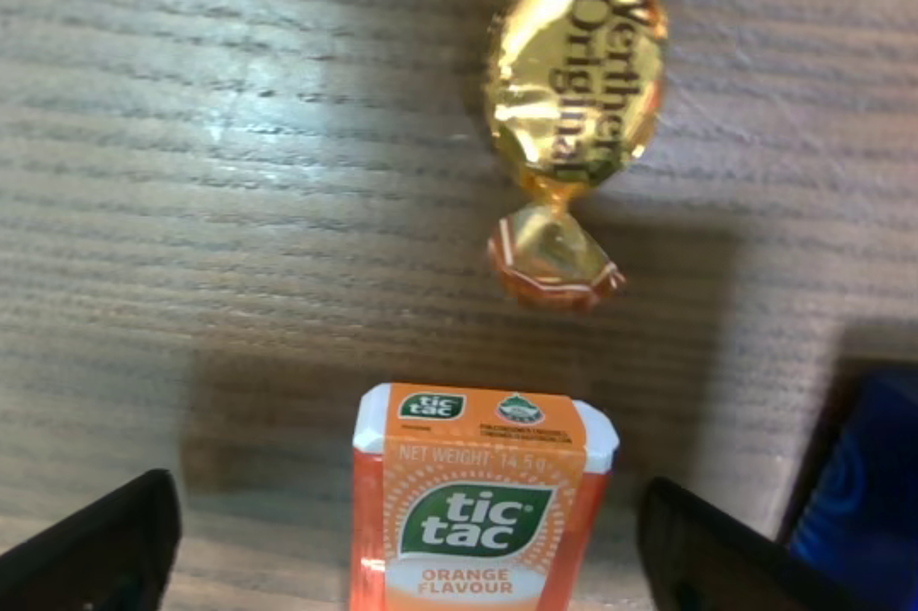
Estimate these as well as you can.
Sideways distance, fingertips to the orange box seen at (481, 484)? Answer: 0.5 in right
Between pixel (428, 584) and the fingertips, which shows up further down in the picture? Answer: pixel (428, 584)
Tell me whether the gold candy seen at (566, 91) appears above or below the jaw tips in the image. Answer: above
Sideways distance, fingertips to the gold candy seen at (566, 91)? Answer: 0.8 in right
